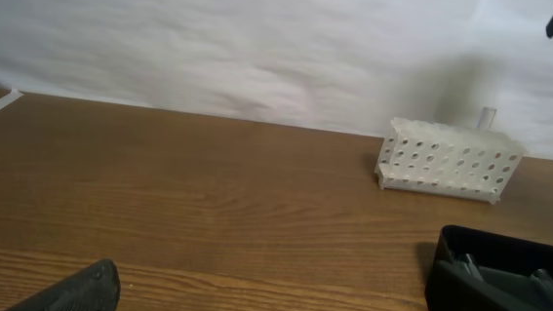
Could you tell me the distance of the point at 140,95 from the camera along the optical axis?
2.090ft

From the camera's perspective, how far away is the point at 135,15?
56.8 centimetres

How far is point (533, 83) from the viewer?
58.8cm

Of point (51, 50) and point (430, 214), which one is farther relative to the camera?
point (51, 50)

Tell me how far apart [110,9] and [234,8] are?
0.225 meters

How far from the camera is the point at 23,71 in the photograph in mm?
626

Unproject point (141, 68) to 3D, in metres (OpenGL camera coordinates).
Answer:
(-0.262, 0.169, -0.612)

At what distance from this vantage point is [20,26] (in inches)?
23.08

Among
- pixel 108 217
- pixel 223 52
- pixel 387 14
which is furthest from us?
pixel 223 52

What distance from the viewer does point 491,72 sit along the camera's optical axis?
1.914ft

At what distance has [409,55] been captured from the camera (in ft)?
1.893

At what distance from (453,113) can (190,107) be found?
1.704ft

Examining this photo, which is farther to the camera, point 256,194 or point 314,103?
point 314,103

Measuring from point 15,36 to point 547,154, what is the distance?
1078 millimetres

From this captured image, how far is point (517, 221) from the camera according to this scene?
445 millimetres

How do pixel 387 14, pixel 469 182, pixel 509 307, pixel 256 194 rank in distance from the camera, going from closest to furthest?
1. pixel 509 307
2. pixel 256 194
3. pixel 469 182
4. pixel 387 14

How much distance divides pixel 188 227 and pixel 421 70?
49.5cm

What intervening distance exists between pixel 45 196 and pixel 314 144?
16.41 inches

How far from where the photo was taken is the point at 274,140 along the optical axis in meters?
0.580

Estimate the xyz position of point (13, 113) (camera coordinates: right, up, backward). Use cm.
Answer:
(-47.4, 7.5, -55.6)

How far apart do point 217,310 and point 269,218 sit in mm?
138

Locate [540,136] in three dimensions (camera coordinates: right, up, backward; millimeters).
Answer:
(525, 37, -634)

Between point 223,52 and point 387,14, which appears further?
point 223,52
